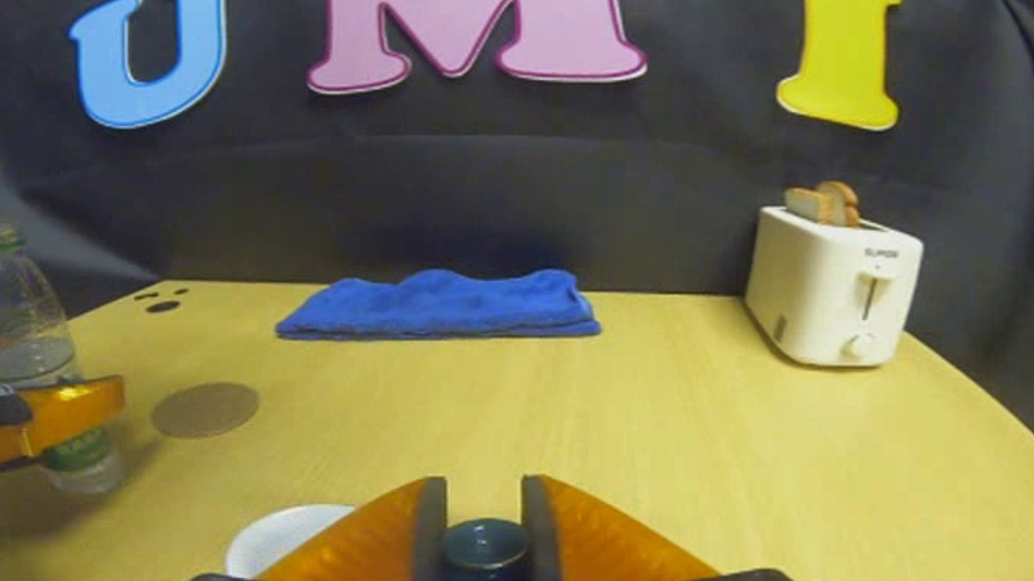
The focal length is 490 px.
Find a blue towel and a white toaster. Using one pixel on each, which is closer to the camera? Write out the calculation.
Blue towel: pixel (447, 305), depth ≈ 58.6 cm
White toaster: pixel (828, 292), depth ≈ 36.9 cm
Depths: 36.9 < 58.6
Answer: white toaster
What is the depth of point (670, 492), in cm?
28.3
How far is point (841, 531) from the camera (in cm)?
21.1
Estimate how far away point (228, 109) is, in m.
0.562
